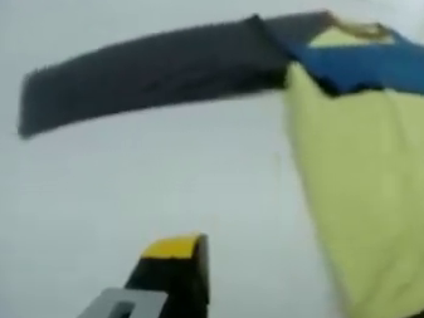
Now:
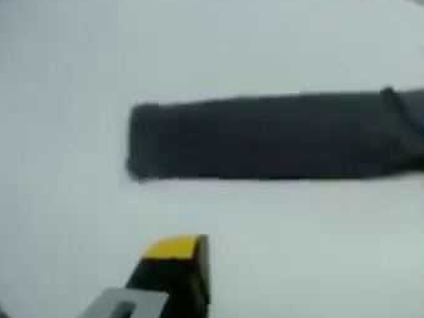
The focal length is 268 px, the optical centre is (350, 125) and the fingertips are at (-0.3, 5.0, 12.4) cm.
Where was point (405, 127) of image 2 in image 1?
[263, 47]
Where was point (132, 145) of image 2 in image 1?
[24, 107]
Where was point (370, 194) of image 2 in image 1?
[223, 111]
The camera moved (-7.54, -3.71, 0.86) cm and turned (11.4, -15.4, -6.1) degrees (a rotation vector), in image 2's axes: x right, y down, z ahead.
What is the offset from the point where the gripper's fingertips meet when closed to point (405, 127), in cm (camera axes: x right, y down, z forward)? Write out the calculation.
In image 1: (263, 47)
Lens distortion: too large to triangulate
Depth ≈ 32.6 cm
Right of the camera ≈ 6.9 cm
Down from the camera ≈ 0.2 cm
Offset = (right, down, depth) - fingertips = (6.9, 0.2, 32.6) - (-0.3, 5.0, 12.4) = (7.2, -4.8, 20.2) cm
Would the fingertips close on that exact spot? no
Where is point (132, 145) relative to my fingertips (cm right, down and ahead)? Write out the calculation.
In image 1: (24, 107)
Lens distortion: too large to triangulate
Depth ≈ 17.4 cm
Right of the camera ≈ -18.8 cm
Down from the camera ≈ 1.7 cm
Offset = (right, down, depth) - fingertips = (-18.8, 1.7, 17.4) - (-0.3, 5.0, 12.4) = (-18.5, -3.3, 5.0) cm
Would the fingertips close on that exact spot? no
